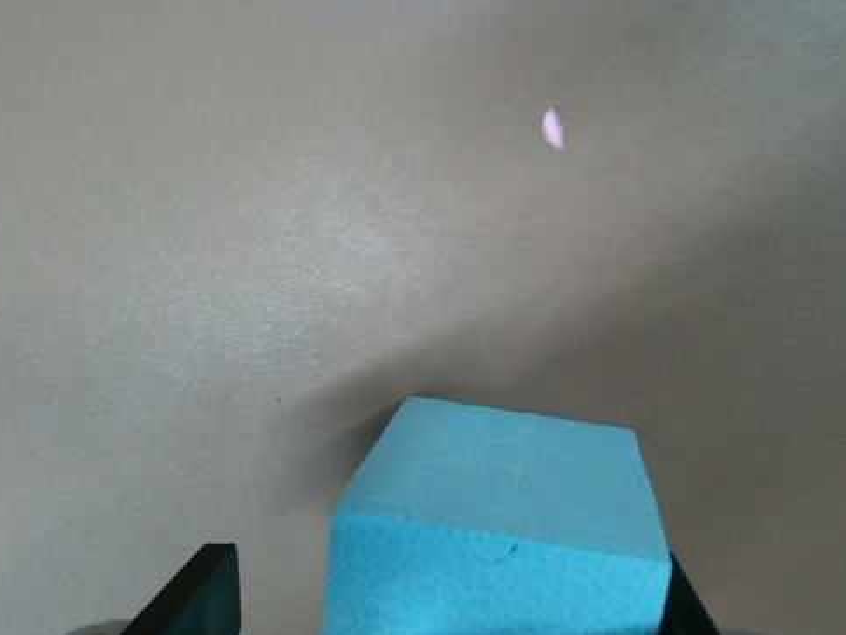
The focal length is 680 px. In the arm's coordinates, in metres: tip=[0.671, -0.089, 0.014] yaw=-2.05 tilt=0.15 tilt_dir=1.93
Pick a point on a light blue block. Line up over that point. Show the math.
Light blue block: pixel (492, 594)
Spot straight below the gripper: (439, 584)
Gap right in the image ~ 0.016 m
Gap up in the image ~ 0.023 m
Image right, in the arm's axes = (cos(yaw), sin(yaw)) = (cos(-2.05), sin(-2.05)) = (-0.461, -0.887)
Image up, in the arm's axes = (-sin(yaw), cos(yaw)) = (0.887, -0.461)
Move = gap right * image right + gap up * image up = 0.016 * (-0.461, -0.887) + 0.023 * (0.887, -0.461) = (0.013, -0.025) m
Target = tip + move = (0.671, -0.089) + (0.013, -0.025) = (0.684, -0.114) m
Distance to move = sqrt(0.013**2 + (-0.025)**2) = 0.028 m
Lined up to begin with (within 0.02 m)? 0.028 >= 0.02, so no
